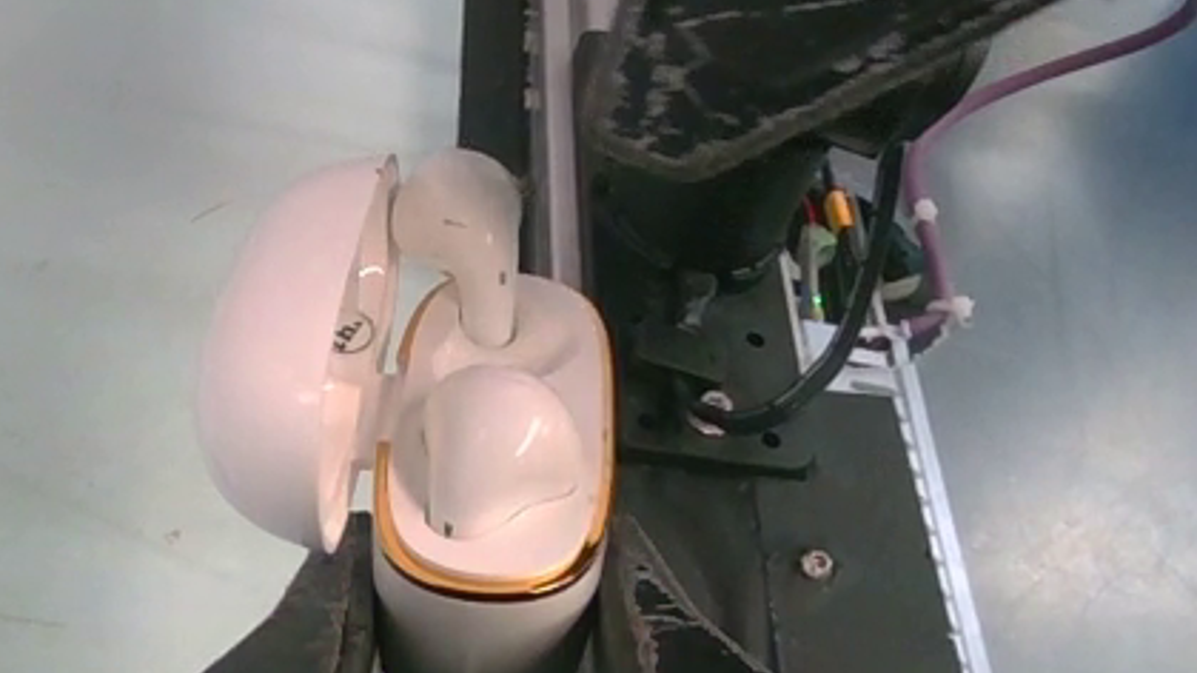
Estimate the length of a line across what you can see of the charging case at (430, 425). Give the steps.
True size ≈ 4.7 cm
Edge pixels: (257, 224), (586, 607)
Size in pixels = sqrt((586 - 257)^2 + (607 - 224)^2) = 505 px
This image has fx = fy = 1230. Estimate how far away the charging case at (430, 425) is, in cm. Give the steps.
Depth = focal length * true size / size in pixels = 1230 * 4.7 / 505 = 11.4 cm
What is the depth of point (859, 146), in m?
0.34
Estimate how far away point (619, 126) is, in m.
0.11
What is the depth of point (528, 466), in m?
0.11
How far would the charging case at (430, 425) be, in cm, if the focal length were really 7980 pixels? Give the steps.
Depth = focal length * true size / size in pixels = 7980 * 4.7 / 505 = 74.3 cm
